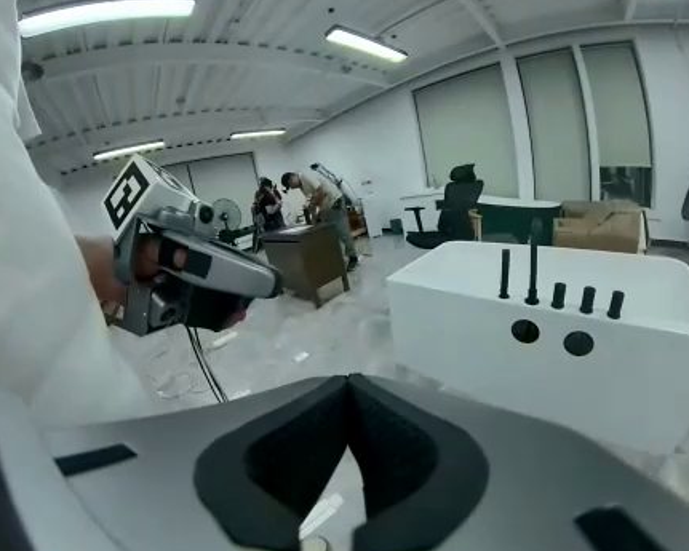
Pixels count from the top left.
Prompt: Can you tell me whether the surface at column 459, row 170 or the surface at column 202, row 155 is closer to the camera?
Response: The surface at column 459, row 170.

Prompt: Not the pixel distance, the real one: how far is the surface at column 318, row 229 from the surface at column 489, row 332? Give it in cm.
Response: 169 cm.

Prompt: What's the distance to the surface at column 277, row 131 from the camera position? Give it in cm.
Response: 434 cm.

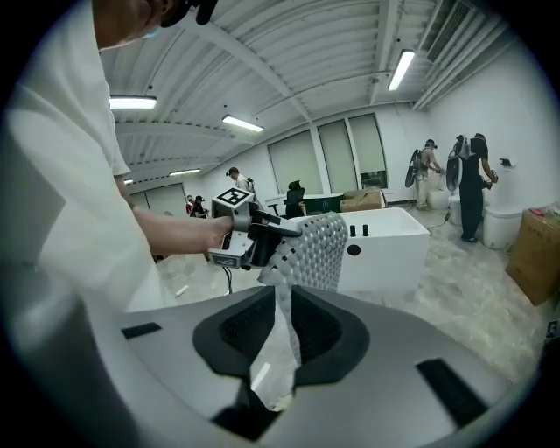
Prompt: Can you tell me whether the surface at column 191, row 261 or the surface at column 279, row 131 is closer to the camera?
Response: The surface at column 191, row 261.

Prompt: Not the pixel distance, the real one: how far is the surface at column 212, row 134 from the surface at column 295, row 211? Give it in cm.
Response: 262 cm.

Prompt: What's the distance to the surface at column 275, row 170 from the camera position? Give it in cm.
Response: 421 cm.

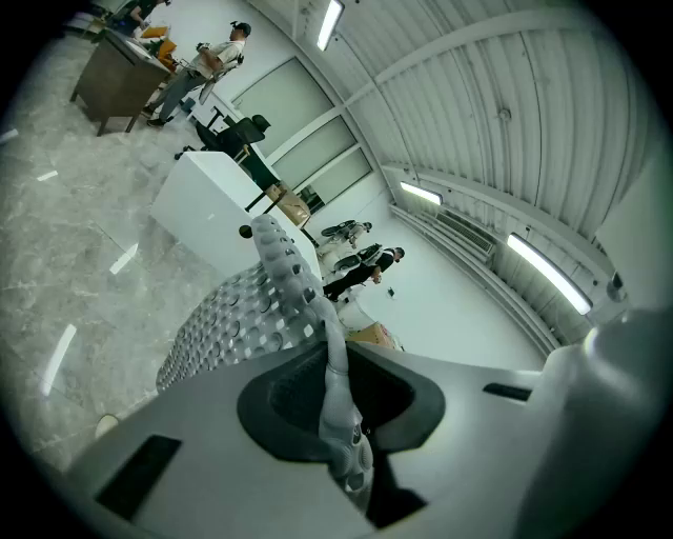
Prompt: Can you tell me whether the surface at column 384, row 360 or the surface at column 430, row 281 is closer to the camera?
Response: The surface at column 384, row 360.

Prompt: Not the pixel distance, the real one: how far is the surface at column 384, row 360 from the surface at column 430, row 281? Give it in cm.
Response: 340 cm.

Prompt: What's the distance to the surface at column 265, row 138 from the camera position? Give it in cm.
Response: 274 cm.

